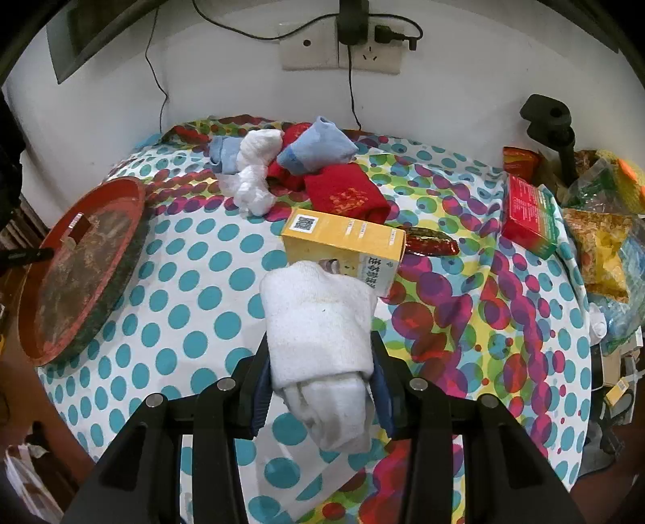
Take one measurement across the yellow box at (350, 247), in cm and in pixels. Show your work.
Physical span ≈ 8.6 cm
Edge pixels: (285, 223), (398, 266)
Apparent span = √((398 − 285)² + (266 − 223)²) = 121 px
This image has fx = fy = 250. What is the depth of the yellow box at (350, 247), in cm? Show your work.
Distance from the camera = focal length × physical span / apparent span = 250 × 8.6 / 121 = 17.8 cm
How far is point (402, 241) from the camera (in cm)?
16.8
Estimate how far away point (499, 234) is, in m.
0.230
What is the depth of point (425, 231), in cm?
21.0
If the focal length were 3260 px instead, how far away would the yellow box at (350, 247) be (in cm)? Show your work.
Distance from the camera = focal length × physical span / apparent span = 3260 × 8.6 / 121 = 231.7 cm
